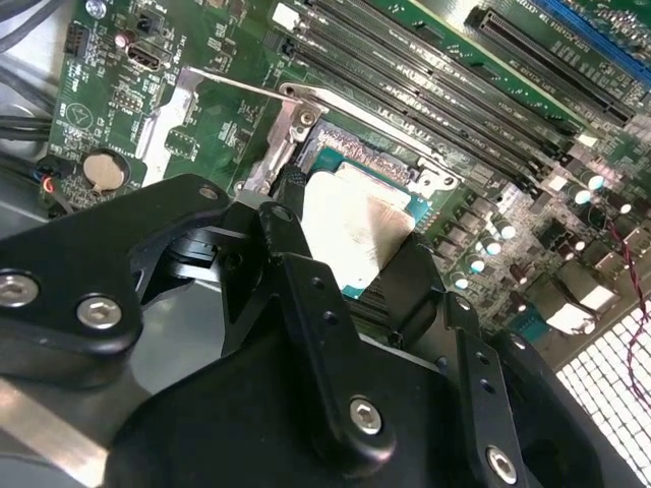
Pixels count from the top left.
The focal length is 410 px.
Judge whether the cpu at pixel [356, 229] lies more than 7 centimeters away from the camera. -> yes
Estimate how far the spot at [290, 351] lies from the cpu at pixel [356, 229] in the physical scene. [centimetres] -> 7.7 centimeters
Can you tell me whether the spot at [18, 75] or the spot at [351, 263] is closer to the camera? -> the spot at [351, 263]
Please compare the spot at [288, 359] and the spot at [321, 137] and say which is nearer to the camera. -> the spot at [288, 359]
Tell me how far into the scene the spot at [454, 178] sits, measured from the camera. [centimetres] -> 21.2 centimeters
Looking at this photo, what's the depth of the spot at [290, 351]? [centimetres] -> 7.5 centimeters
